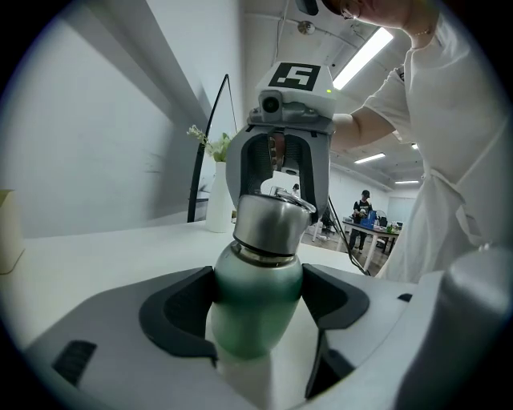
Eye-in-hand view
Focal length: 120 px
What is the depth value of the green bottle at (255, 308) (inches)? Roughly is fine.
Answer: 3 in.
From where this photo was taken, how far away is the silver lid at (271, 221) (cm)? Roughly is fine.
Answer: 8 cm.
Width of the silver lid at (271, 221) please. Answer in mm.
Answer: 51 mm.
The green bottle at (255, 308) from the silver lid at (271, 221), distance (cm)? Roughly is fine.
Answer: 7 cm.
